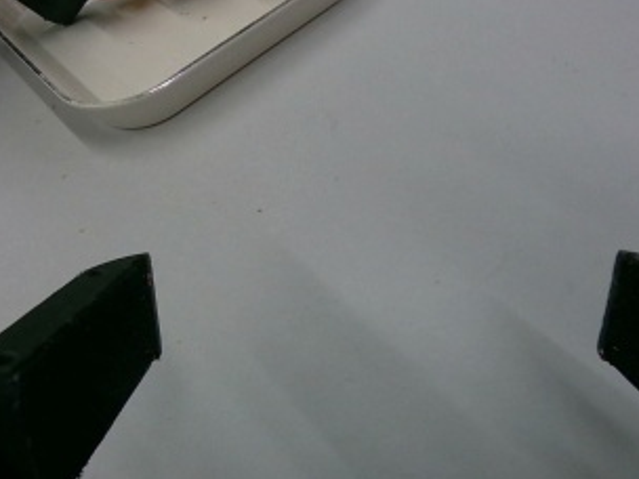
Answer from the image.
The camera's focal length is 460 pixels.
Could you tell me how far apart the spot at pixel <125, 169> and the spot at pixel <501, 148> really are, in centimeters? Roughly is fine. approx. 13 cm
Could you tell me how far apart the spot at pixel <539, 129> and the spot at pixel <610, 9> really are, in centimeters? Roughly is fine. approx. 7 cm
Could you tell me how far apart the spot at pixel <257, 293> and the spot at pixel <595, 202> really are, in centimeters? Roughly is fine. approx. 10 cm
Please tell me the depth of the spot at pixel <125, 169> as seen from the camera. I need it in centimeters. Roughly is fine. approx. 17 cm
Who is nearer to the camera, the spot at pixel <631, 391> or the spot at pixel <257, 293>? the spot at pixel <631, 391>
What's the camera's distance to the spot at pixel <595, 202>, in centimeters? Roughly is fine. approx. 13 cm
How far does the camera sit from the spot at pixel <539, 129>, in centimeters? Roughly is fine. approx. 15 cm
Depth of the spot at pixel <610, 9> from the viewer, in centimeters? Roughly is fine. approx. 18 cm
